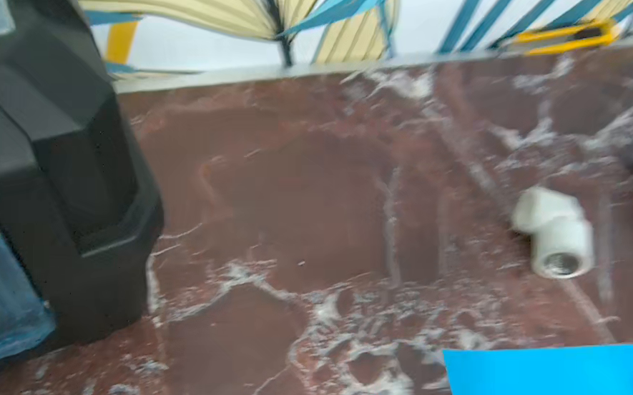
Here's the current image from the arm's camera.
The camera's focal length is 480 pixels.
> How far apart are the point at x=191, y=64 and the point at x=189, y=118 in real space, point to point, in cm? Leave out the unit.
7.1
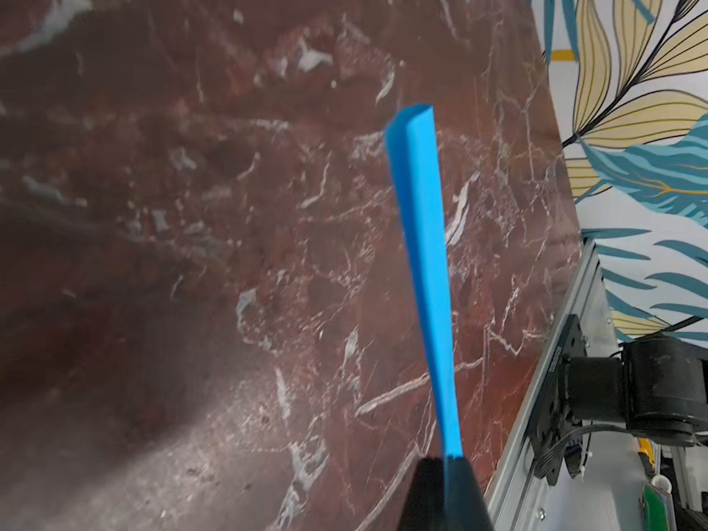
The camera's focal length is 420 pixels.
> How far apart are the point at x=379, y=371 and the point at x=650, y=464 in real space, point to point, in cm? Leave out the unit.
80.3
